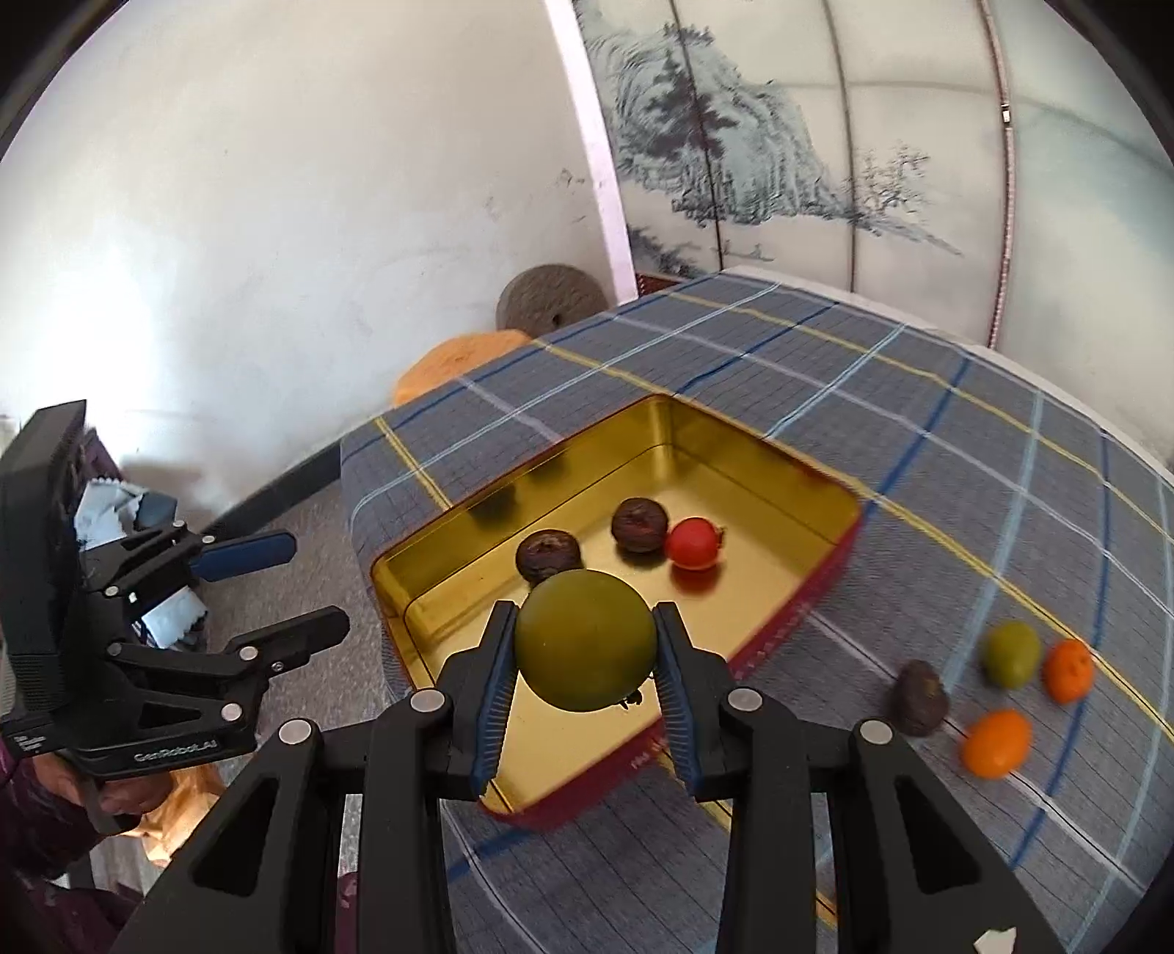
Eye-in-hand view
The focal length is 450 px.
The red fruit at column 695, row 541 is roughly 0.031 metres across.
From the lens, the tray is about 0.269 metres away.
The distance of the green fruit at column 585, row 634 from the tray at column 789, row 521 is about 0.214 metres.
